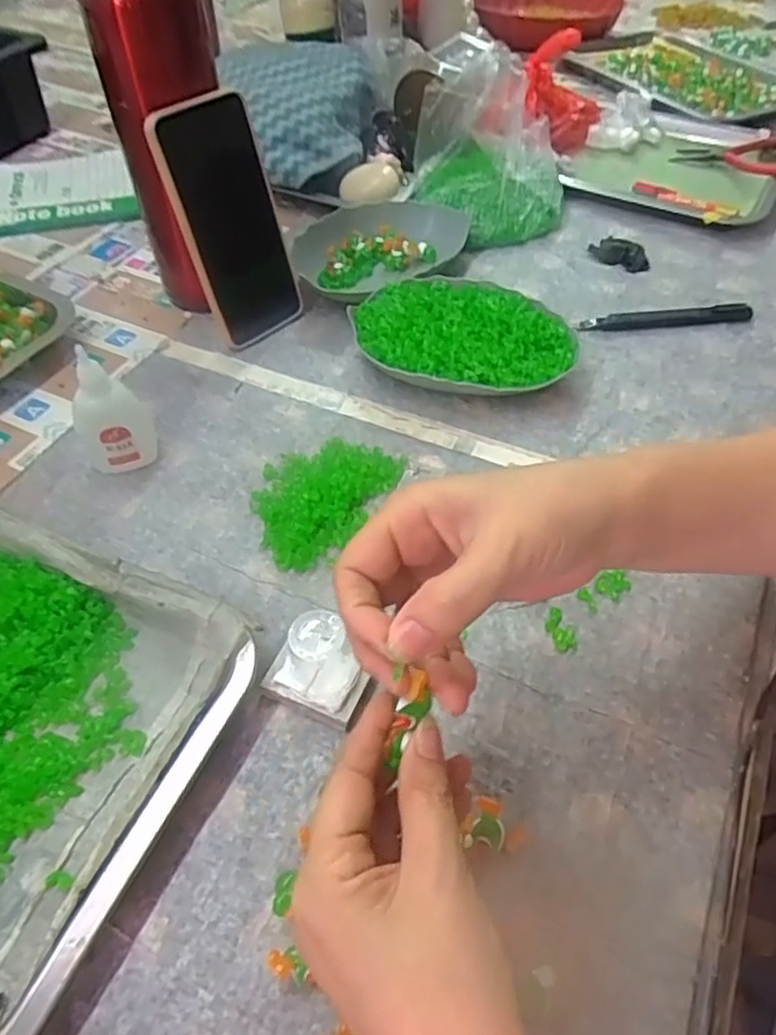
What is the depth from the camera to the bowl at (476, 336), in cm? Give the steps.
Opposite edges: (349, 320), (578, 351)
Real span parallel to the image plane ≈ 17.5 cm
Span in the image = √((578 - 349)² + (351 - 320)²) = 231 px
Focal length ≈ 660 px
Depth = focal length · real span / span in the image = 660 · 17.5 / 231 = 50.0 cm
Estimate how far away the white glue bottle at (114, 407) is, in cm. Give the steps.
Opposite edges: (79, 344), (131, 471)
Real span parallel to the image plane ≈ 8.7 cm
Span in the image = √((131 - 79)² + (471 - 344)²) = 137 px
Depth = focal length · real span / span in the image = 660 · 8.7 / 137 = 41.9 cm
